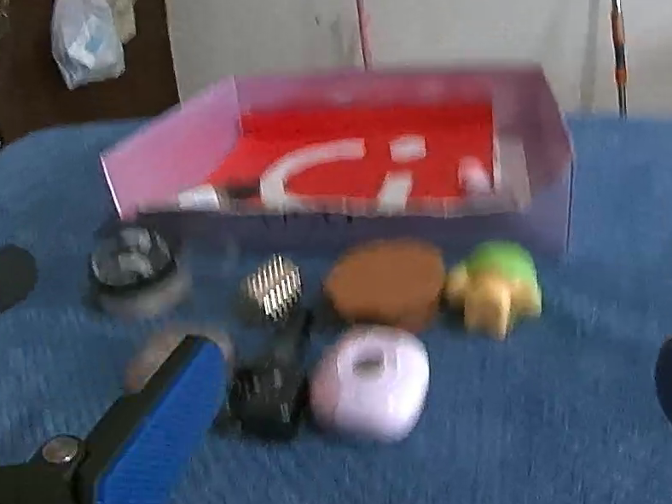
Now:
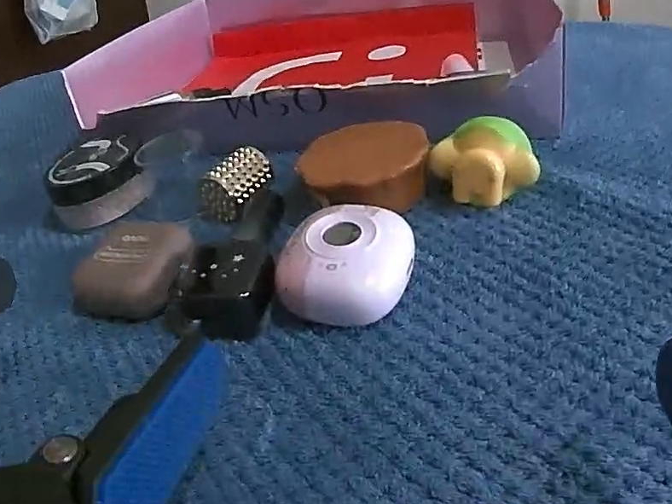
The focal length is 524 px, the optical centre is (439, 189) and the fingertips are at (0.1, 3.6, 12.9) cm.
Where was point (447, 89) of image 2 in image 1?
[462, 220]
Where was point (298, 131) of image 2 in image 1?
[325, 239]
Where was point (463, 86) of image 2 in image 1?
[477, 218]
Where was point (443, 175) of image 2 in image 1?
[455, 305]
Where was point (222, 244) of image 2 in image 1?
[262, 362]
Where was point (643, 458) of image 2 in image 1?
out of view
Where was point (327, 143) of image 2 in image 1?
[354, 266]
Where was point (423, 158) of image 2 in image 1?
[438, 289]
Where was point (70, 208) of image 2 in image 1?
[113, 299]
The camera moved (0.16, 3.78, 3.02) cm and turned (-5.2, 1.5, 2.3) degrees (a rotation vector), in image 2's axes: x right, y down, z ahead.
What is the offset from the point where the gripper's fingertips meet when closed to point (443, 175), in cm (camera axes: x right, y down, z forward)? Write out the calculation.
In image 1: (455, 305)
Lens distortion: small
Corrected for the turn = (455, 305) rotated by (5.2, -1.5, -2.3) degrees = (445, 255)
Shift in y = 255 − 175 = 80 px
Pixels from centre = 255 − 189 = 66 px
Depth = (focal length × move down − pixels from centre × move ahead) / shift = (524 × 3.78 − 66 × 3.02) / 80 = (1980.72 − 199.32) / 80 = 1781.4 / 80 = 22.3 cm
Right of the camera = (x − centre x) × depth / focal length = (443 − 439) × 22.3 / 524 = 0.2 cm
Down from the camera = (y − centre y) × depth / focal length = (175 − 189) × 22.3 / 524 = -0.6 cm
From the fingertips = (right, down, depth) − fingertips = (0.2, -0.6, 22.3) − (0.1, 3.6, 12.9) = (0.1, -4.2, 9.4) cm
Between the fingers? no
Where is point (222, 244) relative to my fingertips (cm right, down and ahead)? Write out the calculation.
In image 1: (262, 362)
Lens distortion: too large to triangulate
Depth ≈ 18.3 cm
Right of the camera ≈ -8.1 cm
Down from the camera ≈ 2.0 cm
From the fingertips = (right, down, depth) − fingertips = (-8.1, 2.0, 18.3) − (0.1, 3.6, 12.9) = (-8.2, -1.6, 5.4) cm
Between the fingers? no
